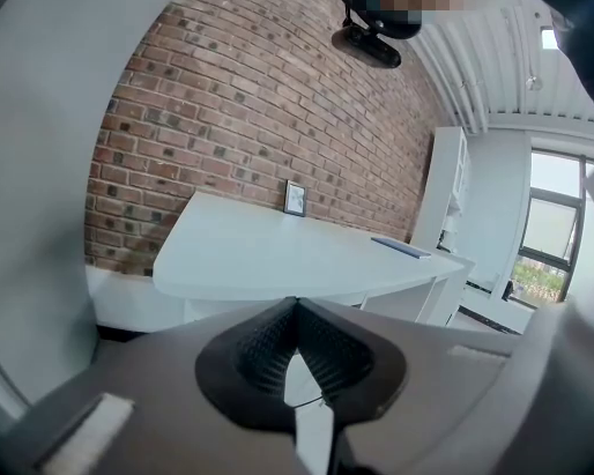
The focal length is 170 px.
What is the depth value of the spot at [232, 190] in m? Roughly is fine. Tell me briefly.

Around 0.64 meters.

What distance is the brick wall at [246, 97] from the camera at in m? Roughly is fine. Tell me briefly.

About 0.53 meters.

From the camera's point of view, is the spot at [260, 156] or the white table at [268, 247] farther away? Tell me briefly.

the spot at [260, 156]

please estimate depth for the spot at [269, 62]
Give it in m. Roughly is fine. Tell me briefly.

Its depth is about 0.51 meters.

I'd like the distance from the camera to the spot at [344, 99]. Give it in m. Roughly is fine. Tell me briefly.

0.74 meters, roughly.

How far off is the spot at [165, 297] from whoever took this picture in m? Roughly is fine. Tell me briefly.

Maybe 0.62 meters.

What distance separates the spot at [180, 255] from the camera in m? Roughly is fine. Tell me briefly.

Maybe 0.14 meters.

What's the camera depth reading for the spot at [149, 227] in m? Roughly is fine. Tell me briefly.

Roughly 0.53 meters.

